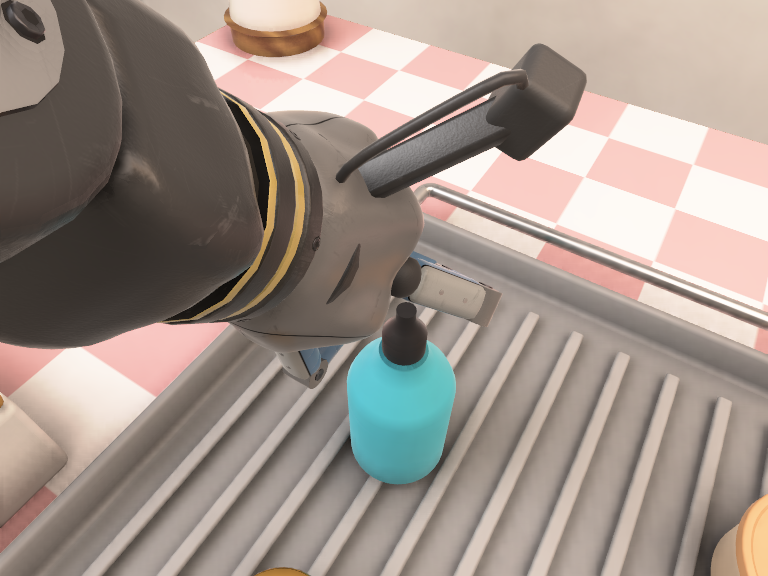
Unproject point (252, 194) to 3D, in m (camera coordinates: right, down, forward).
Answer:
(-0.027, -0.019, 0.112)

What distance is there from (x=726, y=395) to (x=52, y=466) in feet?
1.884

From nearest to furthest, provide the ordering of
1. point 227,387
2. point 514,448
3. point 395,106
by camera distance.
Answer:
1. point 514,448
2. point 227,387
3. point 395,106

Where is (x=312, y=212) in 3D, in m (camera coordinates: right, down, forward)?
(-0.018, -0.019, 0.139)

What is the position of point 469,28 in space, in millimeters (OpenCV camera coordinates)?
(216, -655, 1387)

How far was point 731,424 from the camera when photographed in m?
0.475

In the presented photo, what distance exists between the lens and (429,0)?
139.5 centimetres

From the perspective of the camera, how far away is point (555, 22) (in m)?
1.267

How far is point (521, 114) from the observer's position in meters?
0.143

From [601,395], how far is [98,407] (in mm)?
441

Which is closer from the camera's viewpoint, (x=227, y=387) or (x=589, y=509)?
(x=589, y=509)

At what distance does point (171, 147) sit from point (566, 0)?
1364mm

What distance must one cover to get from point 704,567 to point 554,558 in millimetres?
109

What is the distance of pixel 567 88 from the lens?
0.140 m

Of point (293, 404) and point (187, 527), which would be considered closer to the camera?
point (187, 527)

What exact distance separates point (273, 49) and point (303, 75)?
0.078 metres

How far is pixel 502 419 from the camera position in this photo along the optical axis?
47.5 cm

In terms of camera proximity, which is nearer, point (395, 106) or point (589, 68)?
point (395, 106)

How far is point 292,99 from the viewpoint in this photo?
2.651 feet

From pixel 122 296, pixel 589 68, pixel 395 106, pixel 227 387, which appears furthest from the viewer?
pixel 589 68

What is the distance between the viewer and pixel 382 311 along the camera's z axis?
18.5 centimetres

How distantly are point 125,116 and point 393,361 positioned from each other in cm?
27.0

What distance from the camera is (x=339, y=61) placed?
0.882 metres
